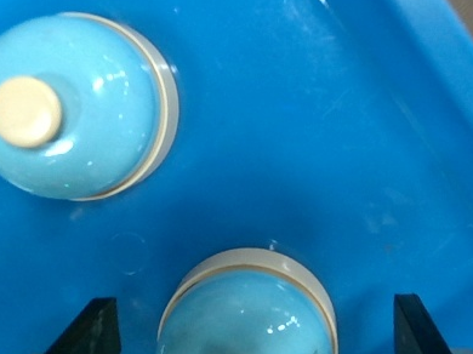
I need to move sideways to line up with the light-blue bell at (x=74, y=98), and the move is 49mm to the left.
